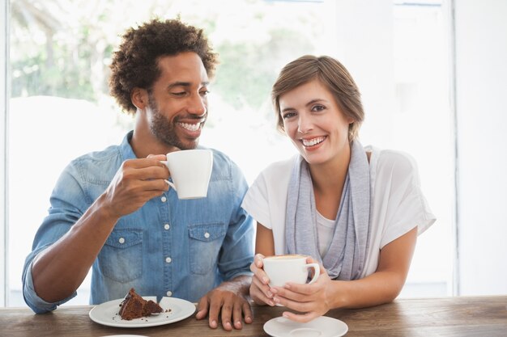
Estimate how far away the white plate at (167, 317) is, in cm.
130.4
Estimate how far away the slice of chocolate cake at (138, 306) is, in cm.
129.2
